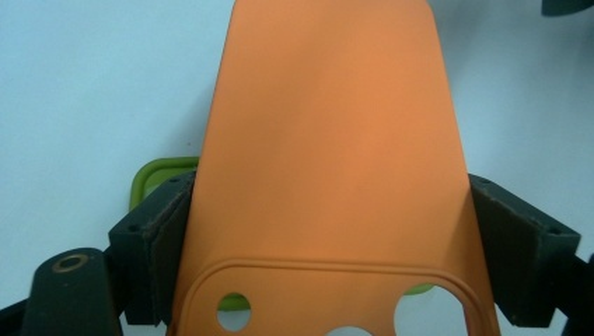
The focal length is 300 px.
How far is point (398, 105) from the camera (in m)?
0.082
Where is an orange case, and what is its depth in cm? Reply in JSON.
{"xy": [332, 221], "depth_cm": 6.8}
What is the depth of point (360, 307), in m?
0.060
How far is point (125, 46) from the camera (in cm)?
19.6
